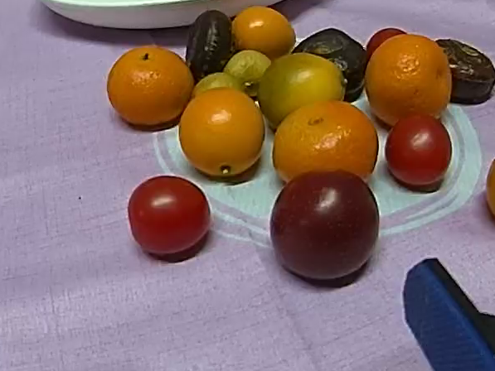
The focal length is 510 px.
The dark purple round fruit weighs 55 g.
Could you tell me the width of the red tomato at (168, 214), in centimeters? A rough figure will do. Answer: 3
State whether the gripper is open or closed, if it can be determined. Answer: Can't tell; only one part is visible
Before the grasp: does the dark purple plum at (324, 225) fit within a 2 cm grip aperture? Return a boolean. Answer: False
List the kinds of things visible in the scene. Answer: Orange citrus fruits, red tomatoes, yellow and green round fruits, a dark purple fruit, dark wrinkled items, a white dish, a cloth, a blue and black gripper part
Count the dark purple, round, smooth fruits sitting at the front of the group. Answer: There is one.
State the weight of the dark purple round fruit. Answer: 55 g
